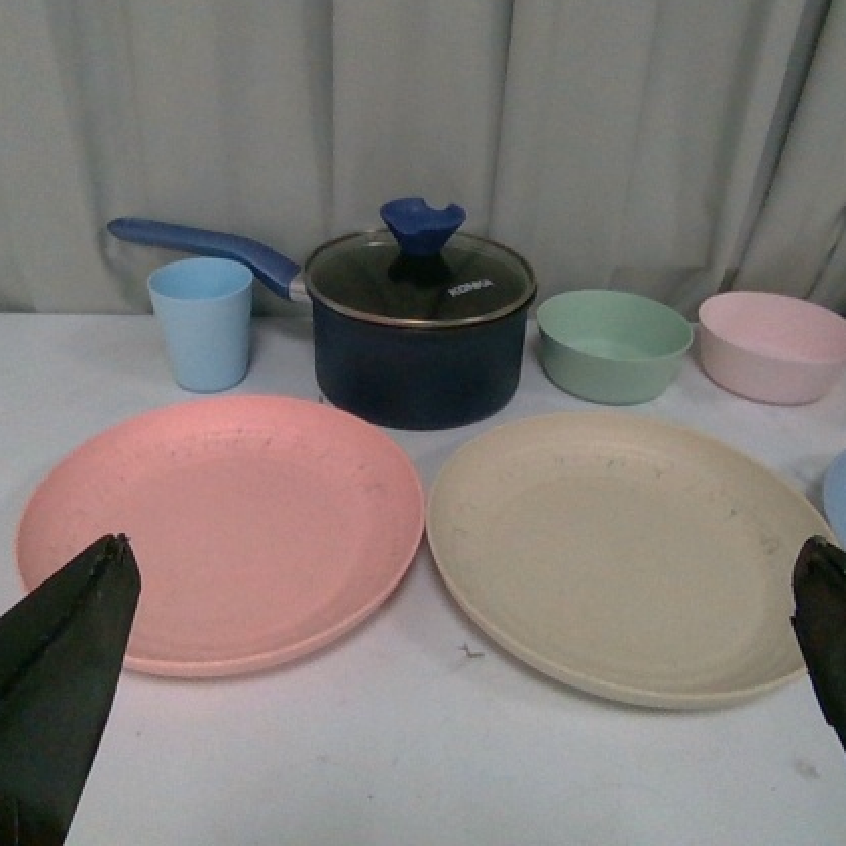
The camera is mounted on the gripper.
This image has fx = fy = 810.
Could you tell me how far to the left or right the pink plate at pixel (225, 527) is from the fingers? 97 millimetres left.
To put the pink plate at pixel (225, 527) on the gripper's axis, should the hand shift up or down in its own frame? Down.
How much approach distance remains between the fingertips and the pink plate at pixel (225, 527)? 292 millimetres.
